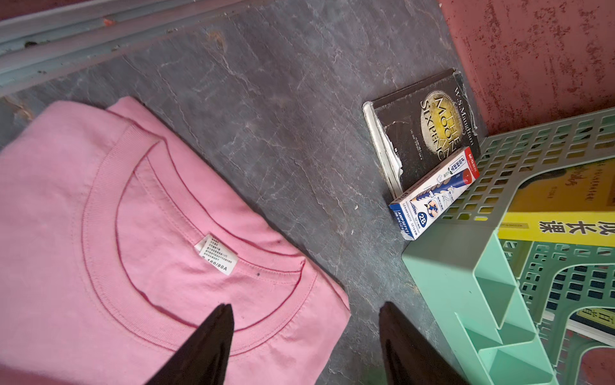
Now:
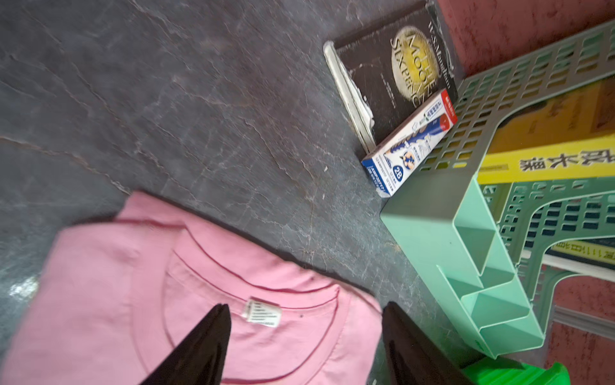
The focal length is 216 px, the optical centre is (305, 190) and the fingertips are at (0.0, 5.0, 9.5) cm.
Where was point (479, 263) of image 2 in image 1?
[498, 317]
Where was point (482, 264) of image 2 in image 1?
[501, 319]
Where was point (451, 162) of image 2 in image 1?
[472, 215]
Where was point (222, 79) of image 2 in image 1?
[281, 127]
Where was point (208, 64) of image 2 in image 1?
[272, 115]
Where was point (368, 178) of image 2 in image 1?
[393, 220]
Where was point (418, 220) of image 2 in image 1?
[438, 266]
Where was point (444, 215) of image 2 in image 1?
[464, 264]
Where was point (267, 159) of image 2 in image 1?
[308, 194]
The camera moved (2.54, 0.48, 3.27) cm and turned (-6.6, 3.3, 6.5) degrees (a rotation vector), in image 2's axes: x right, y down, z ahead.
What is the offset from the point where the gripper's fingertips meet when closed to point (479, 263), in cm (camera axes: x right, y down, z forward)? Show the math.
Match in image 1: (498, 317)
Lens distortion: small
Corrected for the turn = (498, 317) rotated by (6.6, -3.3, -6.5) degrees = (478, 261)
Shift in y = 261 - 263 = -2 px, too small to triangulate
Depth ≈ 24.3 cm
Right of the camera ≈ 19.6 cm
Down from the camera ≈ 7.7 cm
From the fingertips = (right, down, depth) - fingertips = (19.6, 7.7, 24.3) - (0.0, 5.0, 9.5) = (19.6, 2.7, 14.8) cm
Would the fingertips close on that exact spot? no
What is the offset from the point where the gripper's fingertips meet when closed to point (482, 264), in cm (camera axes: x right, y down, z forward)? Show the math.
Match in image 1: (501, 319)
Lens distortion: small
Corrected for the turn = (501, 319) rotated by (6.6, -3.3, -6.5) degrees = (481, 263)
Shift in x = 481 - 482 = -1 px, too small to triangulate
Depth ≈ 23.9 cm
Right of the camera ≈ 19.7 cm
Down from the camera ≈ 7.6 cm
From the fingertips = (right, down, depth) - fingertips = (19.7, 7.6, 23.9) - (0.0, 5.0, 9.5) = (19.7, 2.6, 14.4) cm
Would the fingertips close on that exact spot? no
